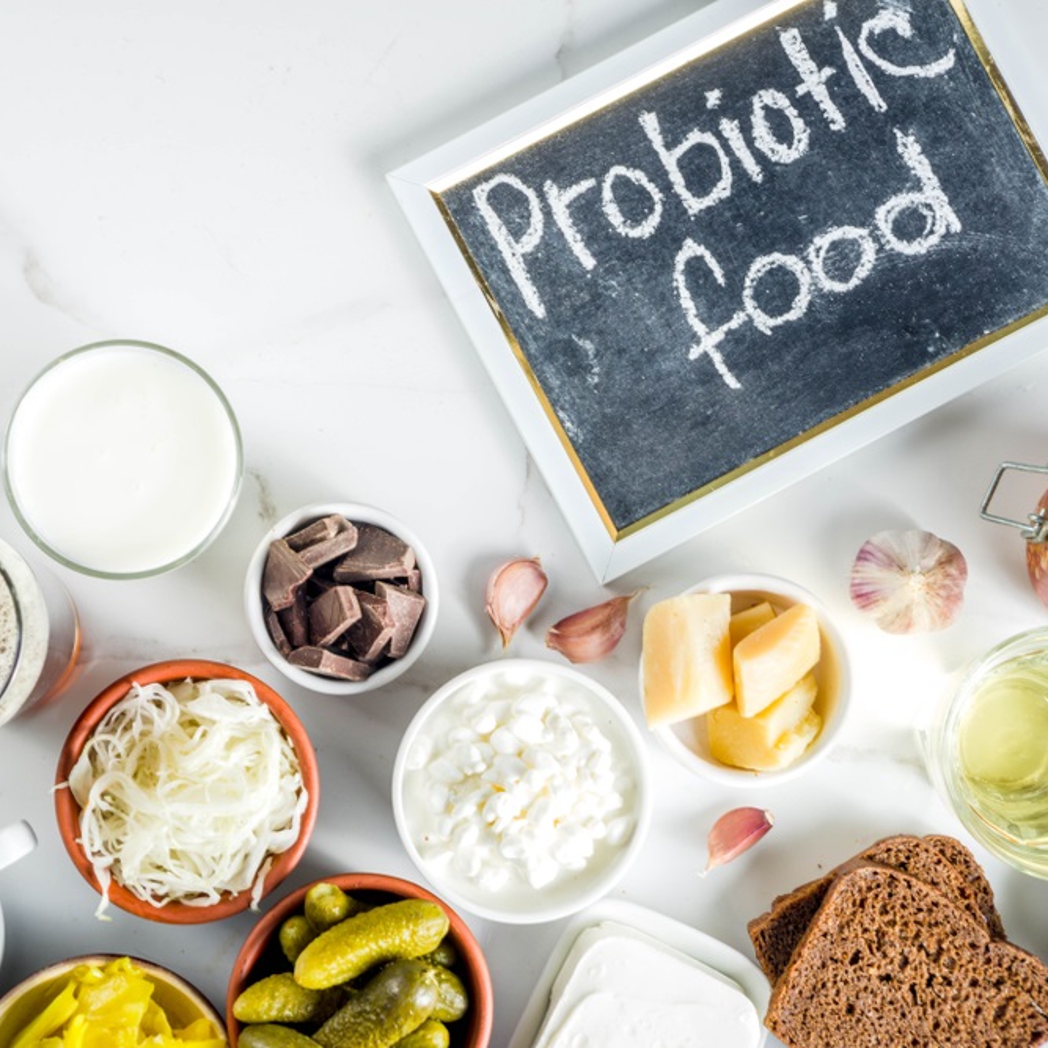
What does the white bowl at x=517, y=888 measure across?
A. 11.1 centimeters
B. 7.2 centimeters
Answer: A. 11.1 centimeters
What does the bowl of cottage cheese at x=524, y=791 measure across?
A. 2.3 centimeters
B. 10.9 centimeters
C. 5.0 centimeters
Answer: B. 10.9 centimeters
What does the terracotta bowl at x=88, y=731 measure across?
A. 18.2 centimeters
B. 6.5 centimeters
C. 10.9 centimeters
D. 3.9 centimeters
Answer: C. 10.9 centimeters
